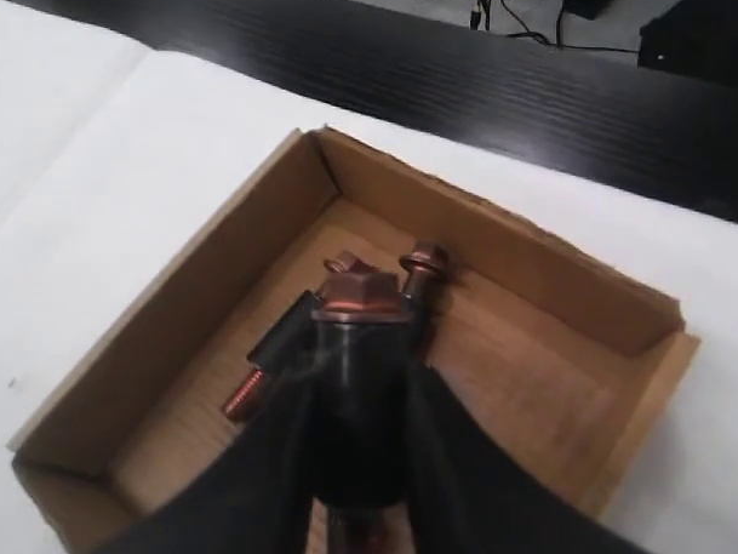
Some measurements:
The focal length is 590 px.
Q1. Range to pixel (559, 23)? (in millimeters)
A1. Approx. 1190 millimeters.

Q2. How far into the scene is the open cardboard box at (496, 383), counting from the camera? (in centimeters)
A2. Approx. 22.2 centimeters.

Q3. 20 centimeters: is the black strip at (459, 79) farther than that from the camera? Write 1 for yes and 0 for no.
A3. 1

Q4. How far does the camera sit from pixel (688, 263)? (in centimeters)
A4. Approx. 22.7 centimeters.

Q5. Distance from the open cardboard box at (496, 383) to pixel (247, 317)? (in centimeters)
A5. Approx. 10.6 centimeters.

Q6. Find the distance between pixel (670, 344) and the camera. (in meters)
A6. Approx. 0.176 meters.

